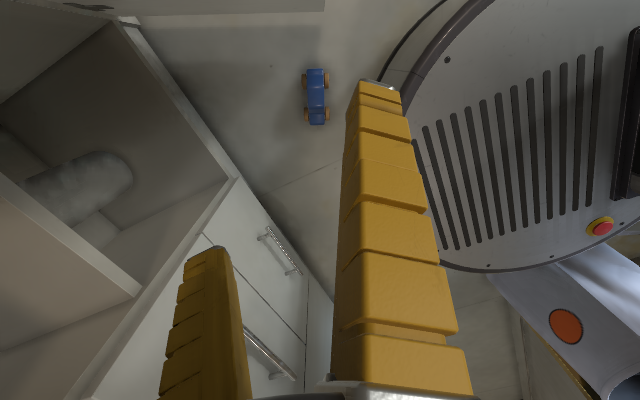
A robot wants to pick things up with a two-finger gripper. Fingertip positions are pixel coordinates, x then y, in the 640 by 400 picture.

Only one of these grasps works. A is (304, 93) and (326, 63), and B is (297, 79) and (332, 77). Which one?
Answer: B

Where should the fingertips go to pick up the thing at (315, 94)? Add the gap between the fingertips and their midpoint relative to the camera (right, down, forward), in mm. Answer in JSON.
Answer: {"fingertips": [[303, 99], [328, 98]], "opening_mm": 59, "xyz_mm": [-9, -235, 566]}

